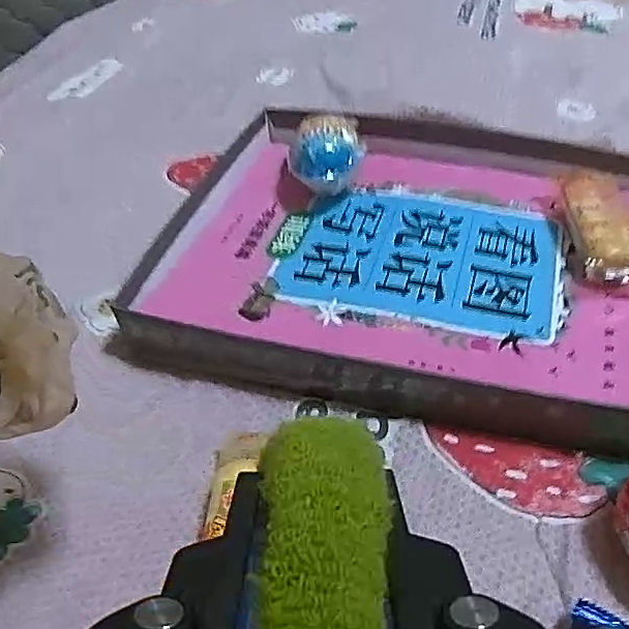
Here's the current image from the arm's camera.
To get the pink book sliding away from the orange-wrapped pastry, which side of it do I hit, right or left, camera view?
Right

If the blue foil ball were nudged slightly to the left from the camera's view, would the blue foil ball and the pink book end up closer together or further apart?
Further apart

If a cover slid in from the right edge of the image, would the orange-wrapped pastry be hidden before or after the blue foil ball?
Before

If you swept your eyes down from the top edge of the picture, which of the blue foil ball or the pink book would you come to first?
The blue foil ball

